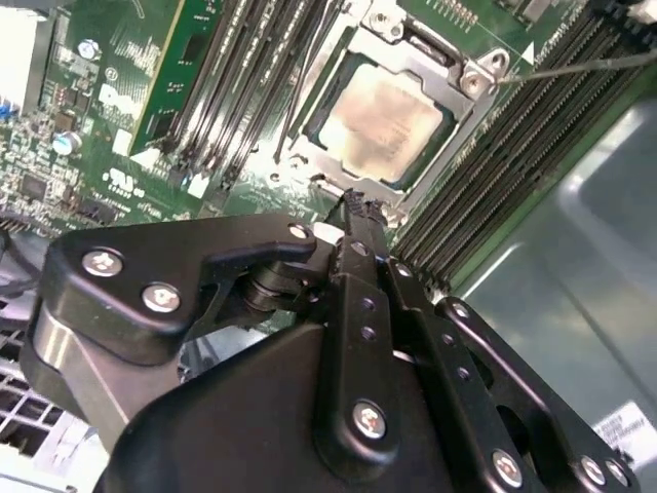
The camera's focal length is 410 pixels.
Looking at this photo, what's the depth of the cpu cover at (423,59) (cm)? About 16 cm.
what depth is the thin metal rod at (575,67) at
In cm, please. Estimated at 17 cm.
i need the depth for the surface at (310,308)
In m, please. 0.11 m from the camera.
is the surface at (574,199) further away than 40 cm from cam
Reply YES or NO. NO
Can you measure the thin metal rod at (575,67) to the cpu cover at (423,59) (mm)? Just about 64 mm.
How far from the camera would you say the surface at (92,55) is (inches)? It's roughly 7 in from the lens.
